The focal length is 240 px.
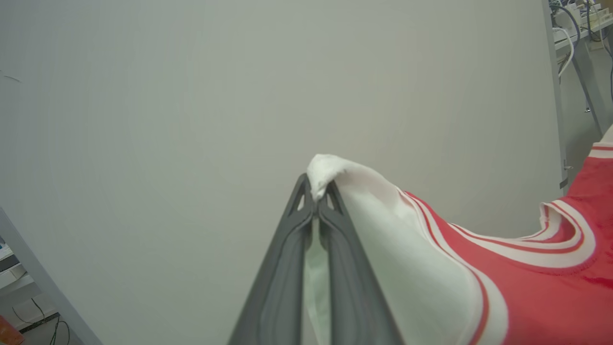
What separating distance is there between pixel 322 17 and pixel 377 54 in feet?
0.39

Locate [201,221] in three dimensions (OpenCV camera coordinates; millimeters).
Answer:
(-177, 97, 396)

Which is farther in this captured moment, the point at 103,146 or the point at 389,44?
the point at 389,44

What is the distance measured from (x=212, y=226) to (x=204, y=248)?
0.05 meters

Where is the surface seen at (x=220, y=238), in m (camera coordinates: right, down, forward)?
(-0.150, 0.132, 0.411)

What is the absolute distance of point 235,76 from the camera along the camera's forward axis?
14.49 inches

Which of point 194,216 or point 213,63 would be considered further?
point 194,216

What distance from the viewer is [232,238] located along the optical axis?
41.7 cm

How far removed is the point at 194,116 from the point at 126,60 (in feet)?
0.40

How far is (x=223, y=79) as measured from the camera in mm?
365

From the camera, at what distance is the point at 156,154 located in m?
0.36

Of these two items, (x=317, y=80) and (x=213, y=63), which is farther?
(x=317, y=80)

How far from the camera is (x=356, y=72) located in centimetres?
41.6

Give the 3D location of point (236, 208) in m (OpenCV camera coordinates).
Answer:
(-0.121, 0.077, 0.408)

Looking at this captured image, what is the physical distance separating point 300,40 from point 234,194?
11.12 inches

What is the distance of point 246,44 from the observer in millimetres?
365

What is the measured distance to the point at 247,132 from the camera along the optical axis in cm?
38.7

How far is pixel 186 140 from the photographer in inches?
14.52

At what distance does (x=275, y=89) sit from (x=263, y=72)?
0.03 metres

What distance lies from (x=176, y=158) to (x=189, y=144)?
3.1 centimetres

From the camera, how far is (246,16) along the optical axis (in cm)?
35.9
